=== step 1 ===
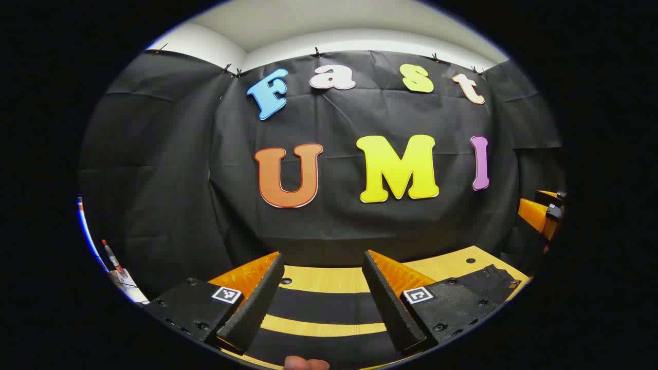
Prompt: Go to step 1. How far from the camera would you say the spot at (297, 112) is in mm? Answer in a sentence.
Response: From the lens, the spot at (297, 112) is about 782 millimetres away.

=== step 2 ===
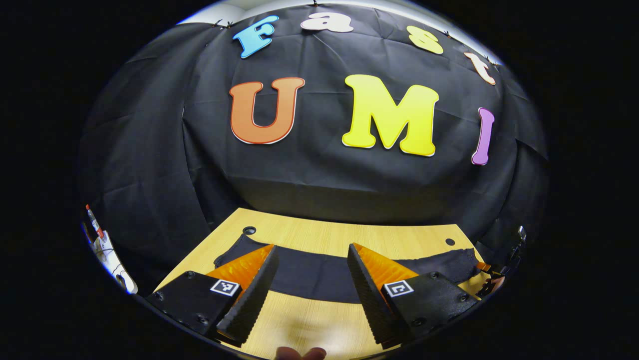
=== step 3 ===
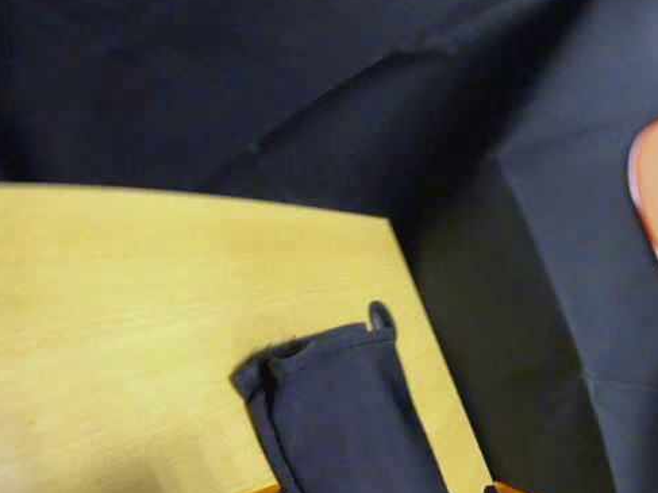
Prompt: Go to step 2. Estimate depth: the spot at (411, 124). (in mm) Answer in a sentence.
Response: The z-distance from the camera to the spot at (411, 124) is 473 millimetres.

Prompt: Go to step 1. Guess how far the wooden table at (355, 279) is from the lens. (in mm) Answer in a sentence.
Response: The distance from the camera to the wooden table at (355, 279) is 573 millimetres.

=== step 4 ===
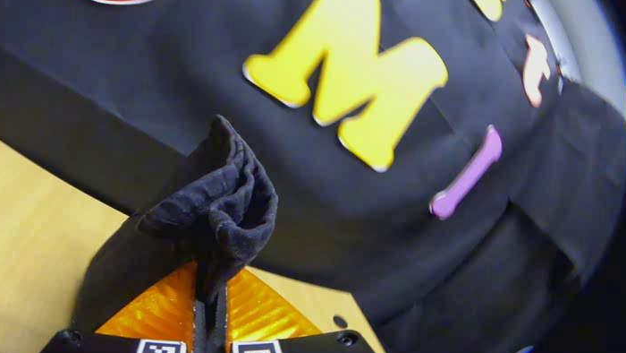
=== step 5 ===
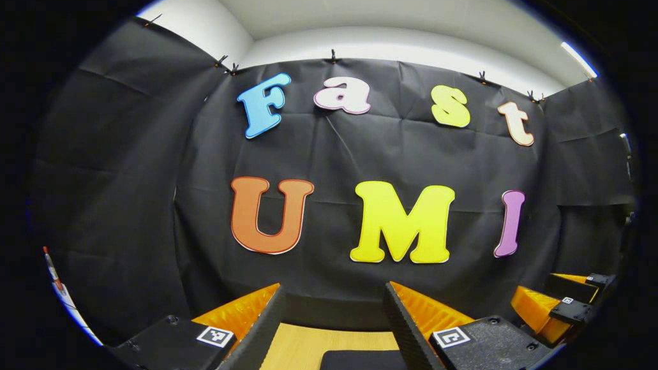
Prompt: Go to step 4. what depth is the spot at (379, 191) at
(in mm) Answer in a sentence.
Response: The spot at (379, 191) sits 647 millimetres from the camera.

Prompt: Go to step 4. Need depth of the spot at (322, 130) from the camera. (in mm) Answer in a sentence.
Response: The z-distance from the camera to the spot at (322, 130) is 507 millimetres.

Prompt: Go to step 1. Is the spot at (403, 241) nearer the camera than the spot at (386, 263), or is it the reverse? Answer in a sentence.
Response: Checking the spot at (403, 241) against the spot at (386, 263), the one with less depth is the spot at (386, 263).

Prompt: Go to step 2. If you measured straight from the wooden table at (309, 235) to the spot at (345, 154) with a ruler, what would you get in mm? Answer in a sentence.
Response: The estimated distance from the spot at (345, 154) to the wooden table at (309, 235) is 380 millimetres.

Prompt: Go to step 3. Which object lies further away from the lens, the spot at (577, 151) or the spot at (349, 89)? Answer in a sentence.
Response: Out of the spot at (577, 151) and the spot at (349, 89), the one further from the camera is the spot at (349, 89).

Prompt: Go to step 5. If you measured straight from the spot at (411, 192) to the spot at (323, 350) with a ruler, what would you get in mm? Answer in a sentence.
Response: In the real scene, the spot at (411, 192) and the spot at (323, 350) are separated by 691 millimetres, point to point.

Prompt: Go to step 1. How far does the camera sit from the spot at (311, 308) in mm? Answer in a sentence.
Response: From the lens, the spot at (311, 308) is about 389 millimetres away.

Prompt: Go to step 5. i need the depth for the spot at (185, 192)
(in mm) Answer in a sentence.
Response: The camera depth at the spot at (185, 192) is 730 millimetres.

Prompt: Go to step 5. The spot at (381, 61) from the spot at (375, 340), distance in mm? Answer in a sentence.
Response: A straight line from the spot at (381, 61) to the spot at (375, 340) would be 1320 millimetres long.

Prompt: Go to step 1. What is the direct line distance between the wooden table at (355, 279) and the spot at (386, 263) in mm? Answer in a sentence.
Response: The distance separating the wooden table at (355, 279) and the spot at (386, 263) is roughly 585 millimetres.

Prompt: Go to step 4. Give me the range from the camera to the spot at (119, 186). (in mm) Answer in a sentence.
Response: The distance from the camera to the spot at (119, 186) is 427 millimetres.

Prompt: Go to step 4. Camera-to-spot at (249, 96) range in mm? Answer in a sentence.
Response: From the lens, the spot at (249, 96) is about 433 millimetres away.

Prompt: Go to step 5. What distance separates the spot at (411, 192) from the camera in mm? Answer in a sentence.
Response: The range from the camera to the spot at (411, 192) is 620 millimetres.

